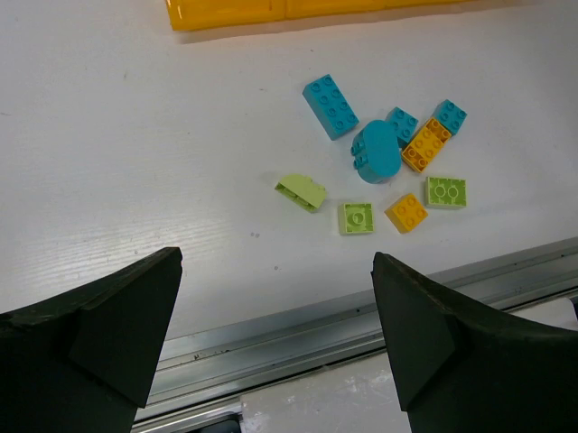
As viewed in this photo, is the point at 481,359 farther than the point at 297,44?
No

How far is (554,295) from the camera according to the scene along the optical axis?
17.16 inches

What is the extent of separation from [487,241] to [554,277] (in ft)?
0.368

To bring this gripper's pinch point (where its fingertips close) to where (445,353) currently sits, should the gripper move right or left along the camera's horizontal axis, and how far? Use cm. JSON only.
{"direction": "right", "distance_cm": 4.1}

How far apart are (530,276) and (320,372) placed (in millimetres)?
290

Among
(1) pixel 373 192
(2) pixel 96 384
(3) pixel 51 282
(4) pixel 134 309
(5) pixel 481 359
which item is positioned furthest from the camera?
(1) pixel 373 192

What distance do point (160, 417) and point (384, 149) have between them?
348 millimetres

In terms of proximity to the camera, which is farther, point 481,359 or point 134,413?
point 134,413

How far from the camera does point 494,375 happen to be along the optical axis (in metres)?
0.061

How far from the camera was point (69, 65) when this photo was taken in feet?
1.156

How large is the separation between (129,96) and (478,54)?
1.388 feet

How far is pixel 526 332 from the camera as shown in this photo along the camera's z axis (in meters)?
0.064

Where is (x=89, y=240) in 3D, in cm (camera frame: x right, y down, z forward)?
(-19.0, 2.0, 33.6)

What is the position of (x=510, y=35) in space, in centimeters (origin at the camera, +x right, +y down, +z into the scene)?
(29.2, -24.3, 46.2)

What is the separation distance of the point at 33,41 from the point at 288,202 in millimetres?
301

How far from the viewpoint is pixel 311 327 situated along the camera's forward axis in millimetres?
375

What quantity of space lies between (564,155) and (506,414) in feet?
1.703

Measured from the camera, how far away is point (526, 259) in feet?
1.414

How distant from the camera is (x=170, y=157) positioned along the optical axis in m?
0.360

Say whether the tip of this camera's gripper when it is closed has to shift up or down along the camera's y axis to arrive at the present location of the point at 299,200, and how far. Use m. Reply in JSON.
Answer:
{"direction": "up", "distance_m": 0.037}

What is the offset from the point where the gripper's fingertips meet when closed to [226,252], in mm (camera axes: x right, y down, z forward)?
(-57, 16, 210)

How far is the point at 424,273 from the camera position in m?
0.398

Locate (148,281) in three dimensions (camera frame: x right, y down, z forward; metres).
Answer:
(-0.046, 0.021, 0.117)

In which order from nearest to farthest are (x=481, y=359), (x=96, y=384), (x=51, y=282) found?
(x=481, y=359) → (x=96, y=384) → (x=51, y=282)

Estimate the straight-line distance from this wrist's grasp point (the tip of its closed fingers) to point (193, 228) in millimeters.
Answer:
225

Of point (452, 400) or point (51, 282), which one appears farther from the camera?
point (51, 282)

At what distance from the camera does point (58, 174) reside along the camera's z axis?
33.8cm
